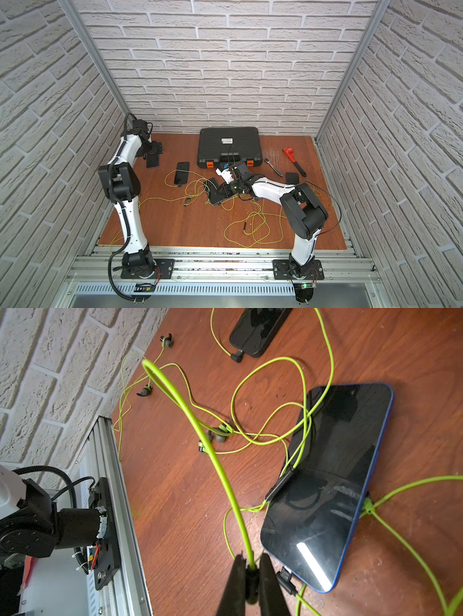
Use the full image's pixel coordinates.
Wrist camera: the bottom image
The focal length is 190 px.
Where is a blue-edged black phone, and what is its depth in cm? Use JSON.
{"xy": [328, 482], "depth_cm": 14.3}
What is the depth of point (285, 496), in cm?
16.2
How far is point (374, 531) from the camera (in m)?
0.13
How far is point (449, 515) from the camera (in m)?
0.11
